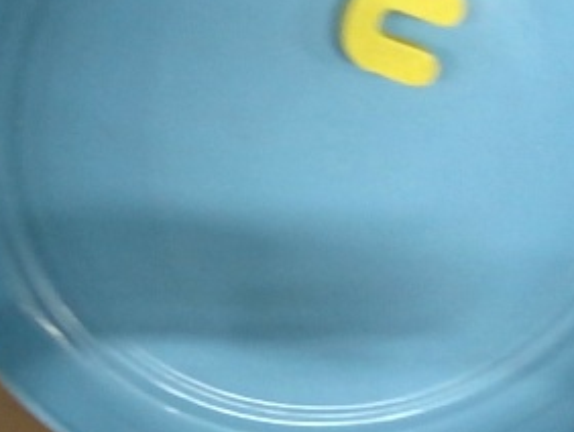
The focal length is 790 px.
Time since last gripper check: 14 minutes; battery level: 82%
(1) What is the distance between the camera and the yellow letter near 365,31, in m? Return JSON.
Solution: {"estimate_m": 0.173}
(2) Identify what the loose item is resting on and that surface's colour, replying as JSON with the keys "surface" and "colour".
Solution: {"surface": "plate", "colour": "blue"}
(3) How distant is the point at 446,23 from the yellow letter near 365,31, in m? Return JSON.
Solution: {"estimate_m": 0.018}
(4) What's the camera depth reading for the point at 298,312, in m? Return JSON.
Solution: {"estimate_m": 0.214}
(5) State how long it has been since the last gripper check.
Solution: 14 minutes
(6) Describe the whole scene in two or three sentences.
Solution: A round blue dish with a ridged rim fills most of the view, with a broad shadow across its lower part. A yellow, curved piece that looks like a letter sits near the top edge and is partly cut off. A bit of brown surface shows in the bottom-left corner.
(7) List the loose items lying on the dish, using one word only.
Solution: Letter
